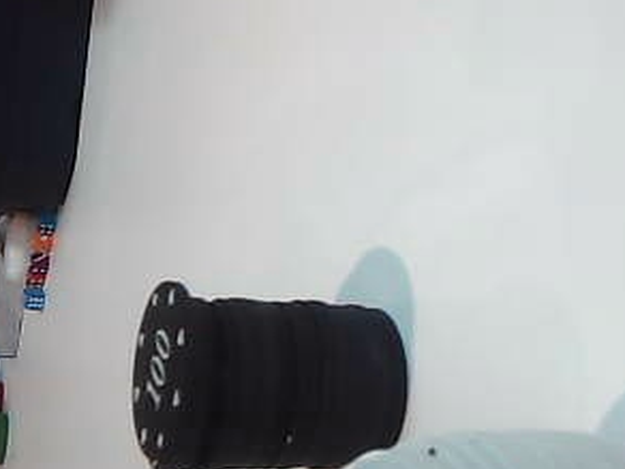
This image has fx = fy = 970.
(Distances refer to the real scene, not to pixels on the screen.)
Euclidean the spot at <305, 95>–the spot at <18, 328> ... 501 mm.
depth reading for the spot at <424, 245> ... 221 mm.
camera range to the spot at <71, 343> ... 567 mm.
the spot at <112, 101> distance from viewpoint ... 543 mm.
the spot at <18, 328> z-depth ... 734 mm.
